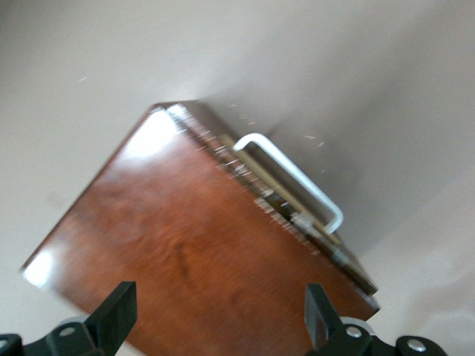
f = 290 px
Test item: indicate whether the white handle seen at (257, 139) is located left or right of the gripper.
Right
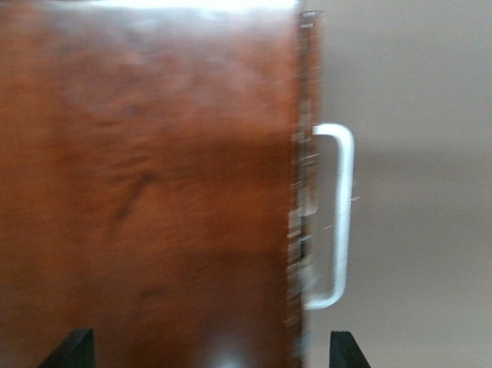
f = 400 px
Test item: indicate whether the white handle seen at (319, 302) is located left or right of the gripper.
Right
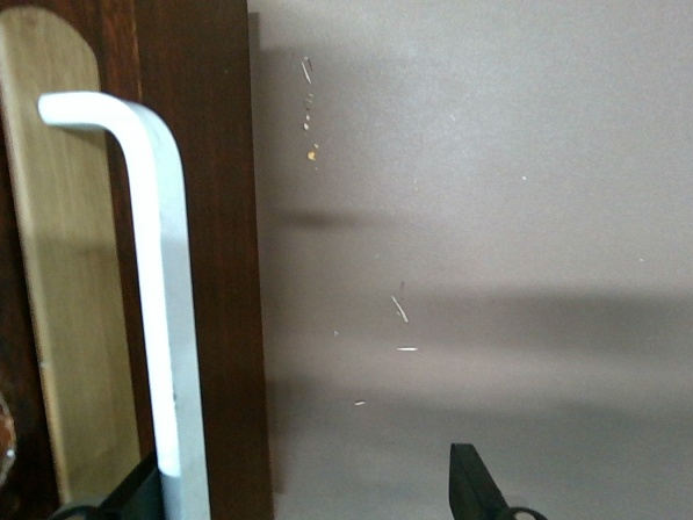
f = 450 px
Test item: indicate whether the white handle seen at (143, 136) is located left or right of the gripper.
Left
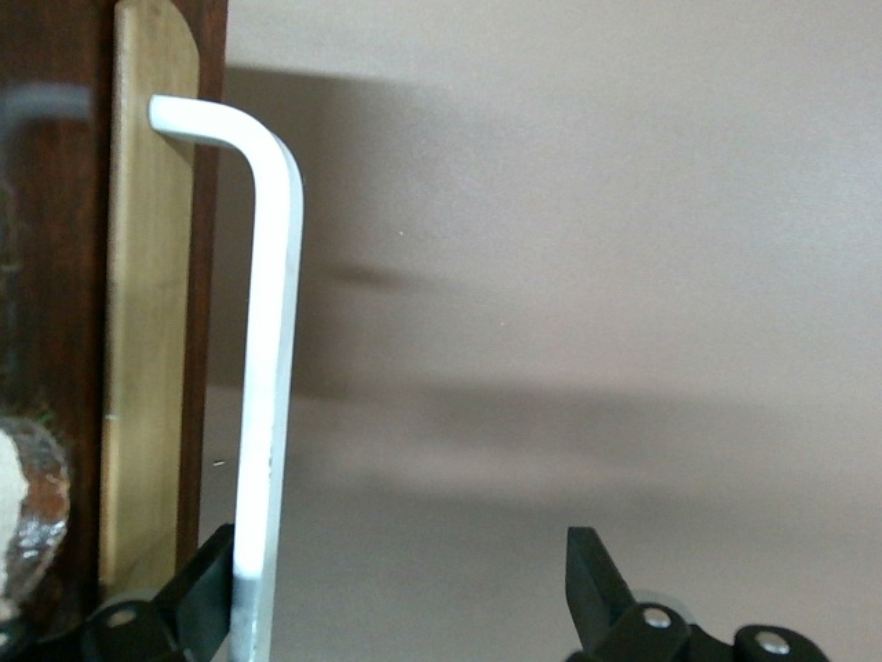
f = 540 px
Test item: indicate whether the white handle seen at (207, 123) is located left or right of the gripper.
Left
